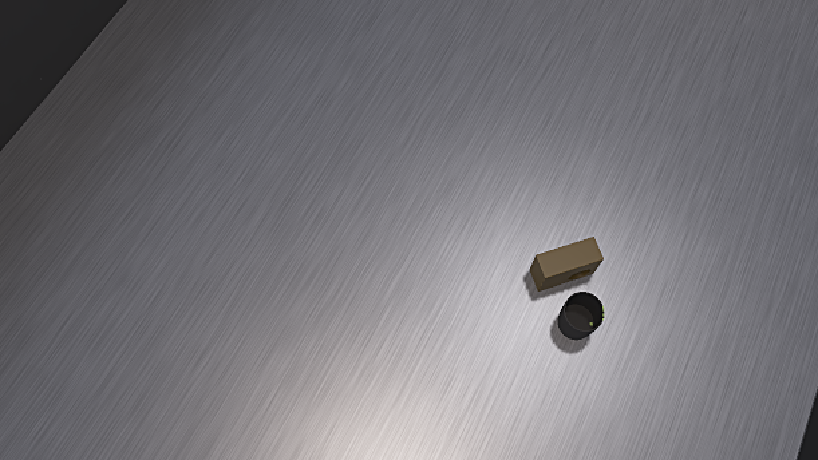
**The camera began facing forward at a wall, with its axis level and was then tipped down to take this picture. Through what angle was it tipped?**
70 degrees.

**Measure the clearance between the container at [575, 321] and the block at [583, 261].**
21 millimetres.

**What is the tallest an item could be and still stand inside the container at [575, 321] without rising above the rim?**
39 millimetres.

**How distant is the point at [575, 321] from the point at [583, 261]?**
63 millimetres.

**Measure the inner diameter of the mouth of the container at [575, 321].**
35 millimetres.

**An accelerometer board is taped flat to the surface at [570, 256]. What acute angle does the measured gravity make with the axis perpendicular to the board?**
0 degrees.

